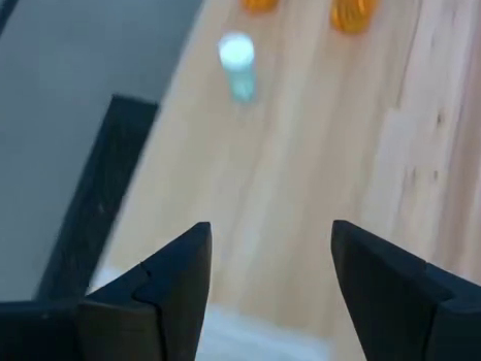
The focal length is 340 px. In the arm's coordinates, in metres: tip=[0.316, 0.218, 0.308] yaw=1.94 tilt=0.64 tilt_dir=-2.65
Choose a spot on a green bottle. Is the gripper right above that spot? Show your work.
Green bottle: pixel (237, 64)
Going straight down, the gripper lands at: (273, 261)
Gap right in the image ~ -0.023 m
Gap up in the image ~ 0.149 m
Image right, in the arm's axes = (cos(yaw), sin(yaw)) = (cos(1.94), sin(1.94)) = (-0.361, 0.933)
Image up, in the arm's axes = (-sin(yaw), cos(yaw)) = (-0.933, -0.361)
Move = gap right * image right + gap up * image up = -0.023 * (-0.361, 0.933) + 0.149 * (-0.933, -0.361) = (-0.131, -0.075) m
New position = tip + move = (0.316, 0.218) + (-0.131, -0.075) = (0.185, 0.143) m
Distance to move = sqrt((-0.131)**2 + (-0.075)**2) = 0.151 m
Lined up (within 0.02 m)? 0.151 >= 0.02, so no
